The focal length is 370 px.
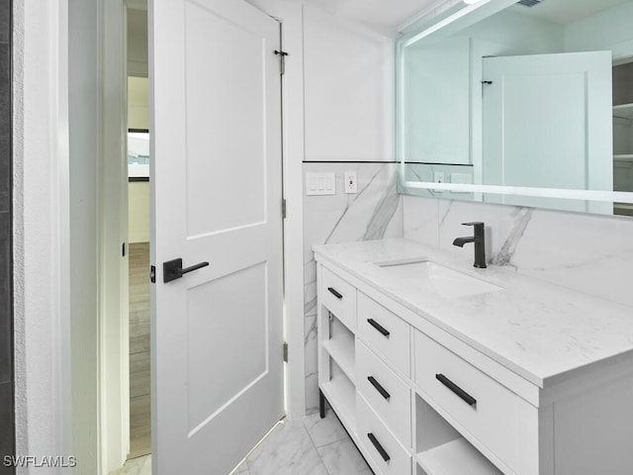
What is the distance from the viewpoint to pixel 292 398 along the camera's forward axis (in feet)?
6.19

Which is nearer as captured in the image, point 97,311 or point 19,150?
point 19,150

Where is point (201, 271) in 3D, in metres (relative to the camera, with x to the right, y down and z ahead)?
(-0.43, 0.13, 1.39)

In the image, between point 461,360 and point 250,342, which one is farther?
point 250,342

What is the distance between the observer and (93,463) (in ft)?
4.67

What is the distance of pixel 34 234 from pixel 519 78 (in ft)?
5.20

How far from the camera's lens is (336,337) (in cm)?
187

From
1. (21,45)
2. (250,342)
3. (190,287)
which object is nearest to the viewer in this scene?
(21,45)

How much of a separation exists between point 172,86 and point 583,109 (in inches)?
51.8

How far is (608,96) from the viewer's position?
1076mm

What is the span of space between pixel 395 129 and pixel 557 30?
90 centimetres

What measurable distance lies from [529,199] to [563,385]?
0.77 m

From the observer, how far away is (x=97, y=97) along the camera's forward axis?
137cm

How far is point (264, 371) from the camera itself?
1774mm

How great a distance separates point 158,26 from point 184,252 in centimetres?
74

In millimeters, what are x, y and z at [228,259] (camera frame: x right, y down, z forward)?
(-359, 91, 1529)

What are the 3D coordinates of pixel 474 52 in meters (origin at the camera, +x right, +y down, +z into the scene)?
(0.66, -0.78, 1.57)

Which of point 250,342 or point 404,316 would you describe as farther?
point 250,342

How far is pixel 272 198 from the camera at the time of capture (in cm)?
177

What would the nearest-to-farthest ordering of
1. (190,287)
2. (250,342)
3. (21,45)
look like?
(21,45) → (190,287) → (250,342)

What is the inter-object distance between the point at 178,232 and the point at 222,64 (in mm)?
689

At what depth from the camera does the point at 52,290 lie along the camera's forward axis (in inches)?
37.0

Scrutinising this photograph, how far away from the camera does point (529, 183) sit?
1306 millimetres
